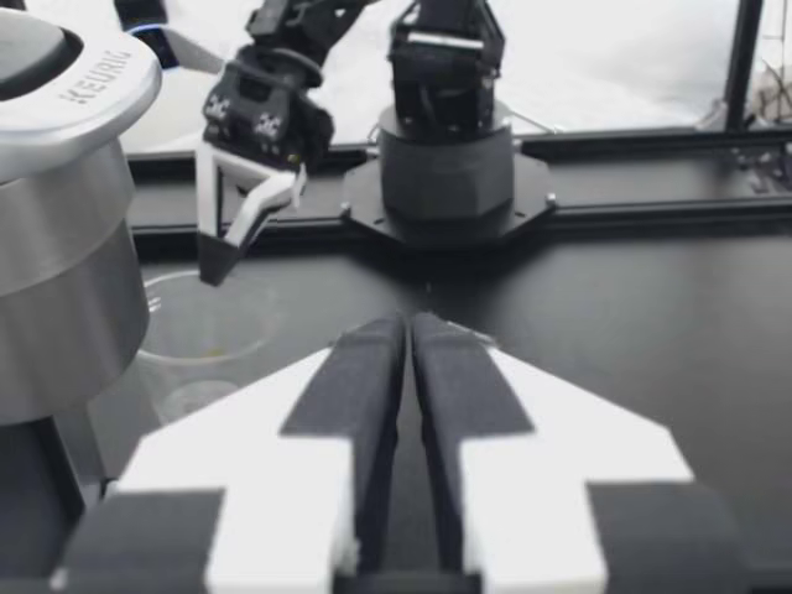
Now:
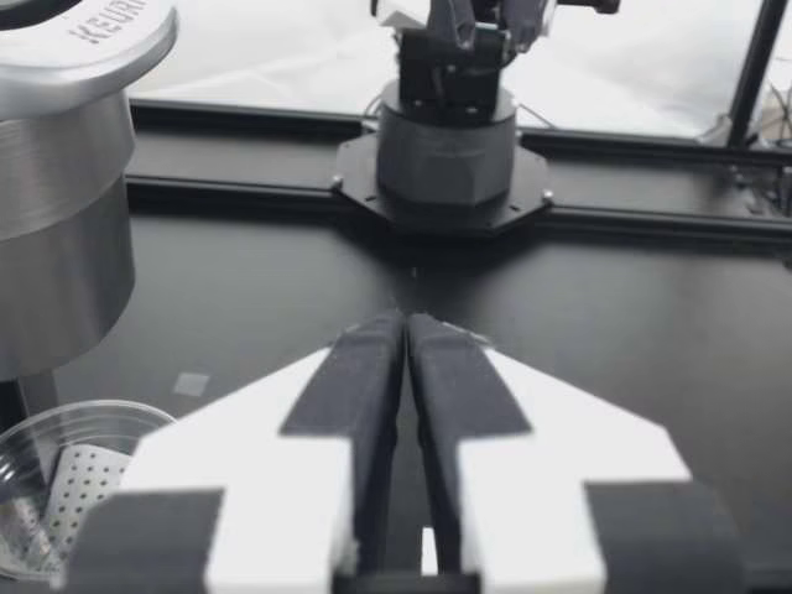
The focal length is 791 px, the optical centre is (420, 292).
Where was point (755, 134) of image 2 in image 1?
[752, 114]
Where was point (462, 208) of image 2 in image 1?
[468, 221]
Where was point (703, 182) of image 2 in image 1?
[706, 168]
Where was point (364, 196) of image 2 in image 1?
[373, 219]
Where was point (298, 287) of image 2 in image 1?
[317, 314]
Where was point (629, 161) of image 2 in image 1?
[630, 156]
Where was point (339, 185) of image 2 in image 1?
[347, 211]
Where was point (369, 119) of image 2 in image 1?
[371, 146]
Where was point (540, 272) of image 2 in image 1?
[551, 274]
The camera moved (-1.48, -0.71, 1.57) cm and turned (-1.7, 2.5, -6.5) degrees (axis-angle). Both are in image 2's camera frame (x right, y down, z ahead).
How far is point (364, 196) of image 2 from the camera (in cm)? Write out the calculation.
Same point in image 1: (373, 219)
Lens distortion: small
Without the rotation = (373, 219) rotated by (1.7, -2.5, 6.5) degrees = (348, 188)
Shift in x = 348 − 364 = -16 px
Pixels from centre = 348 − 420 = -72 px
Depth = (focal length × move right − pixels from centre × move ahead) / shift = (791 × (-1.48) − (-72) × 1.57) / (-16) = (-1170.68 − (-113.04)) / (-16) = -1057.64 / (-16) = 66.1 cm
